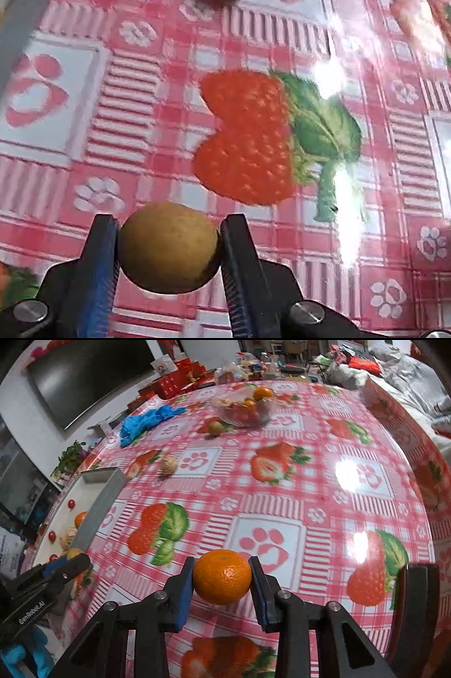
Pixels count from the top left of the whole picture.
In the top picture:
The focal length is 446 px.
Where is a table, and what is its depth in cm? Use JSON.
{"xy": [310, 24], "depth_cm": 25.7}
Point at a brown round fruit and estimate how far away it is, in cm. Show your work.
Location: (169, 248)
Opposite edges: (117, 246), (218, 249)
Apparent size = sqrt((218 - 117)^2 + (249 - 246)^2) = 101 px
True size: about 2.5 cm
Depth = focal length * true size / apparent size = 446 * 2.5 / 101 = 11.0 cm
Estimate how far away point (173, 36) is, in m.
0.234
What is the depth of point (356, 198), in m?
0.191
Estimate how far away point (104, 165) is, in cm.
18.4
